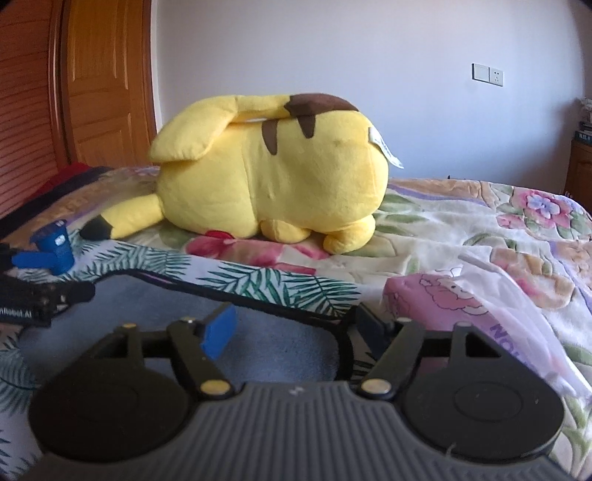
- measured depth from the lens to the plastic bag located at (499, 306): 5.3 in.
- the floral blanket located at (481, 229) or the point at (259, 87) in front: The floral blanket located at (481, 229).
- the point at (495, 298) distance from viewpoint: 5.5 in.
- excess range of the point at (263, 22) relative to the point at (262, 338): 32.4 in.
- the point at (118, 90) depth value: 42.9 in.
